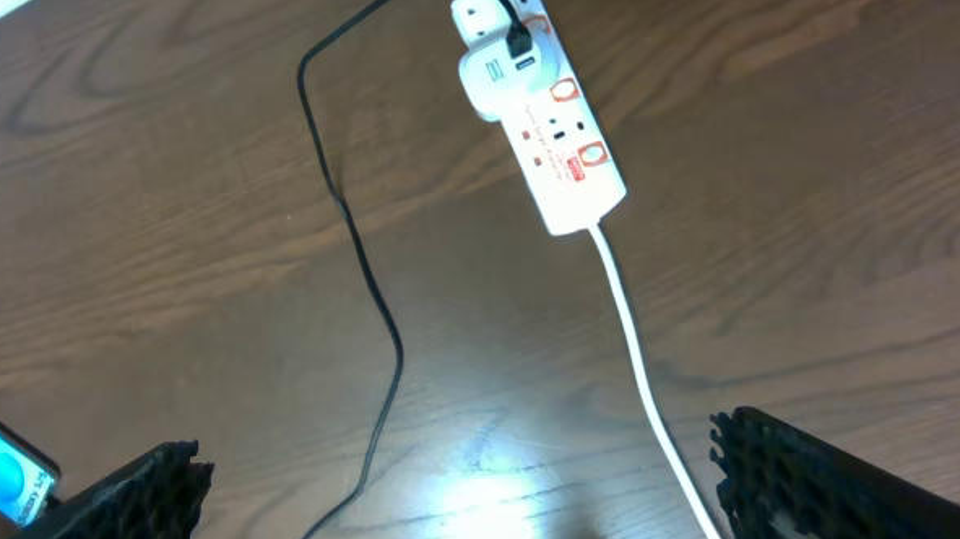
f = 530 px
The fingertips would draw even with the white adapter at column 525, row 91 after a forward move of 32.3 centimeters.
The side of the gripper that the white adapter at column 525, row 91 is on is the right.
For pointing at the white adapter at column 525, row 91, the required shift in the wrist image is up.
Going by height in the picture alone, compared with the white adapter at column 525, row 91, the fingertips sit lower.
